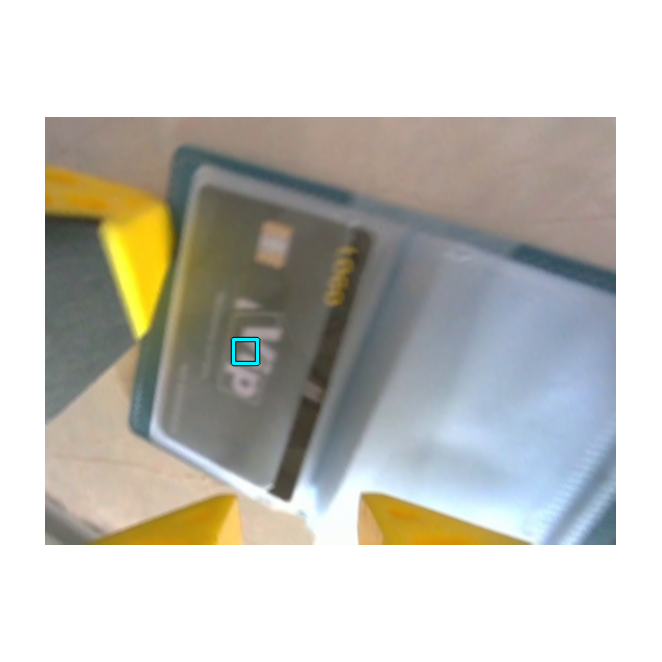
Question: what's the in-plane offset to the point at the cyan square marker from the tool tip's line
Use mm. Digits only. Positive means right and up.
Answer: -16, 22

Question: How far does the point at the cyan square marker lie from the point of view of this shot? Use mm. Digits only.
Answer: 123

